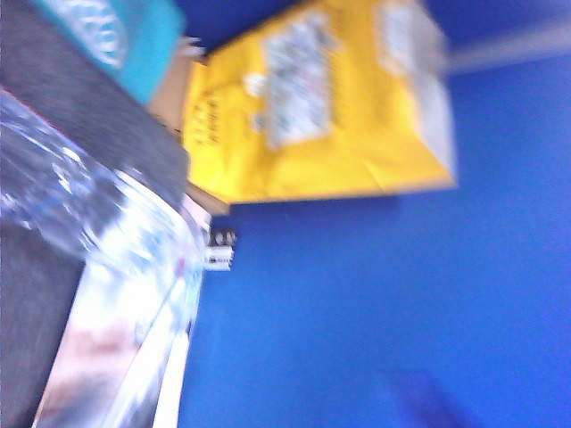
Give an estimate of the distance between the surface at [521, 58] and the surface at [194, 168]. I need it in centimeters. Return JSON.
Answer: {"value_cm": 35.9}
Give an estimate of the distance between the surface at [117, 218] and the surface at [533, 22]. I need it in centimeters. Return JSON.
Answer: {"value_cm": 43.1}
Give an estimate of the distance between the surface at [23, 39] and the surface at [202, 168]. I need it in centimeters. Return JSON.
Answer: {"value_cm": 21.7}
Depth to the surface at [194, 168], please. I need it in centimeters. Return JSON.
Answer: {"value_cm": 45.3}
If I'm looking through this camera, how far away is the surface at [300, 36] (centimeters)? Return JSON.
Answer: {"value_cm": 39.8}
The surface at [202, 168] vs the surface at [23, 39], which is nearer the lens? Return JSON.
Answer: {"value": "surface at [23, 39]"}
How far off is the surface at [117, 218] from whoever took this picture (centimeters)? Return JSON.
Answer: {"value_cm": 32.3}
